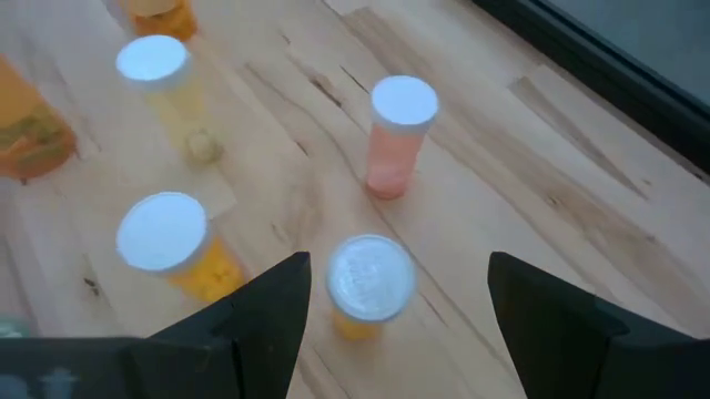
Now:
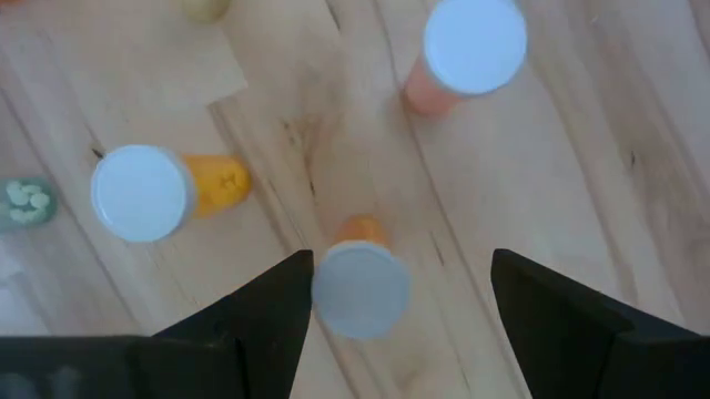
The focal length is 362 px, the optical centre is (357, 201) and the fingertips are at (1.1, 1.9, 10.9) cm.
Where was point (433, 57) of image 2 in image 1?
[381, 111]
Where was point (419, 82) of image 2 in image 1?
[376, 145]
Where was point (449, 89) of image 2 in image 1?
[397, 124]
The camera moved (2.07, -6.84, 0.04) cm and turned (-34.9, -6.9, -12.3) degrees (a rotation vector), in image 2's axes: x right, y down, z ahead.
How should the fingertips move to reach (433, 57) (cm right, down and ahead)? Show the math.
In image 1: (381, 111)
Lens distortion: small
Corrected for the turn = (381, 111) rotated by (34.9, 6.9, 12.3) degrees = (509, -199)
Shift in y = -199 − 57 = -256 px
Pixels from centre = -199 − 201 = -400 px
Depth = (focal length × move down − pixels from centre × move ahead) / shift = (362 × (-6.84) − (-400) × 0.04) / (-256) = (-2476.08 − (-16)) / (-256) = -2460.08 / (-256) = 9.6 cm
Right of the camera = (x − centre x) × depth / focal length = (433 − 357) × 9.6 / 362 = 2.0 cm
Down from the camera = (y − centre y) × depth / focal length = (57 − 201) × 9.6 / 362 = -3.8 cm
From the fingertips = (right, down, depth) − fingertips = (2.0, -3.8, 9.6) − (1.1, 1.9, 10.9) = (0.9, -5.7, -1.3) cm
Is that point where the fingertips would close? no
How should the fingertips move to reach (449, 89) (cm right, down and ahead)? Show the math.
In image 1: (397, 124)
Lens distortion: small
Corrected for the turn = (397, 124) rotated by (34.9, 6.9, 12.3) degrees = (524, -167)
Shift in y = -167 − 89 = -256 px
Pixels from centre = -167 − 201 = -368 px
Depth = (focal length × move down − pixels from centre × move ahead) / shift = (362 × (-6.84) − (-368) × 0.04) / (-256) = (-2476.08 − (-14.72)) / (-256) = -2461.36 / (-256) = 9.6 cm
Right of the camera = (x − centre x) × depth / focal length = (449 − 357) × 9.6 / 362 = 2.4 cm
Down from the camera = (y − centre y) × depth / focal length = (89 − 201) × 9.6 / 362 = -3.0 cm
From the fingertips = (right, down, depth) − fingertips = (2.4, -3.0, 9.6) − (1.1, 1.9, 10.9) = (1.3, -4.9, -1.3) cm
Is that point where the fingertips would close? no
